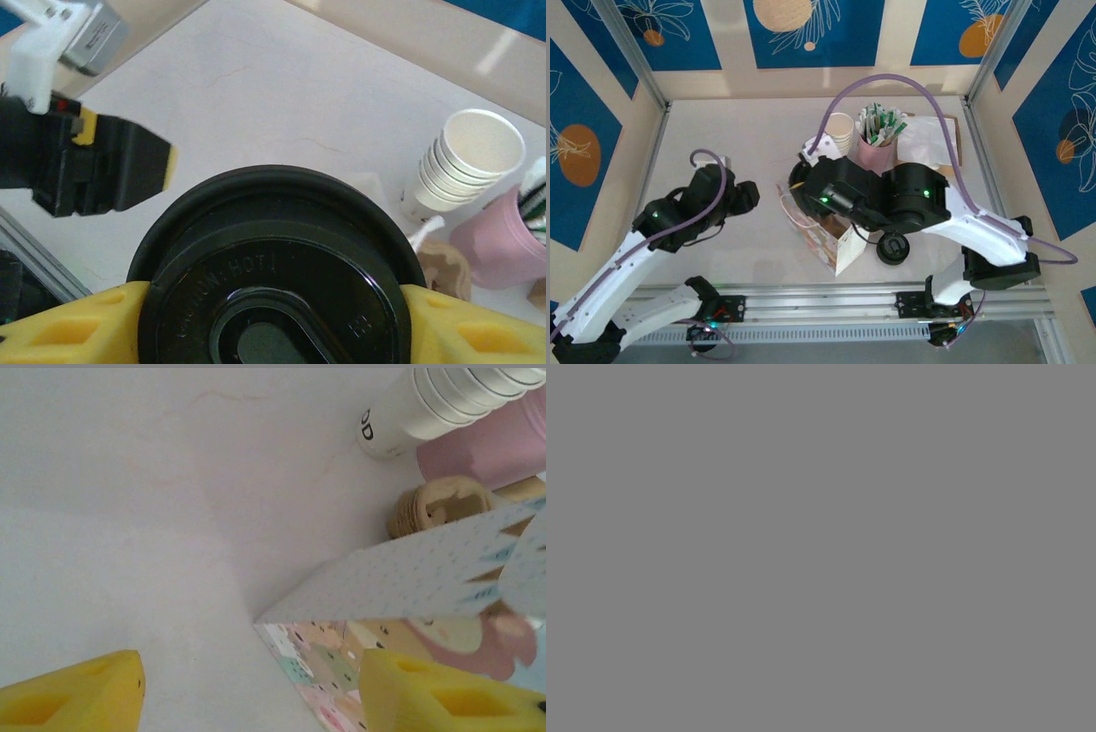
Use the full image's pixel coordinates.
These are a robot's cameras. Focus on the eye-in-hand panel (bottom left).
Operator: State whether the paper bag at column 415, row 578 appears left or right of the gripper.
Robot: right
Operator: Can you tell how far the paper bag at column 415, row 578 is from the camera? (Unit: cm) Round it.
Robot: 19cm
